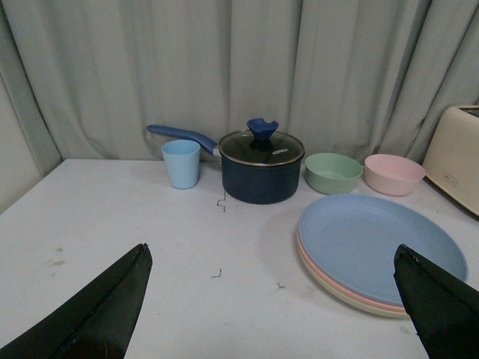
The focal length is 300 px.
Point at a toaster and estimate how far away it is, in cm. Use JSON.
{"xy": [451, 161], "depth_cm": 58.9}
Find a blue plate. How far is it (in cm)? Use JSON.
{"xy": [352, 233], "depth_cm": 48.5}
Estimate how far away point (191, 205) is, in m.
0.566
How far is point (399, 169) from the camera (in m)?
0.667
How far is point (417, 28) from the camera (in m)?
0.554
